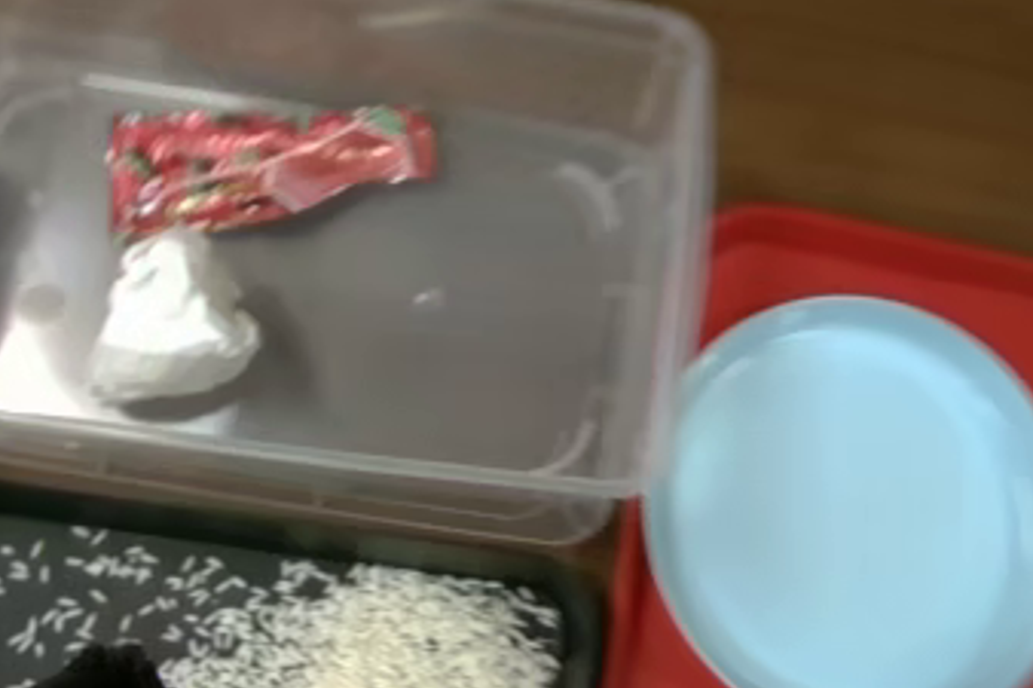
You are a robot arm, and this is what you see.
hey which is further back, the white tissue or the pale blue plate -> the pale blue plate
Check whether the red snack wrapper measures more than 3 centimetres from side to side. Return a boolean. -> true
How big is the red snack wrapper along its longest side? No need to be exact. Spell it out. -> thirteen centimetres
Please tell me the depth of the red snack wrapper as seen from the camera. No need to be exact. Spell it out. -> forty-two centimetres
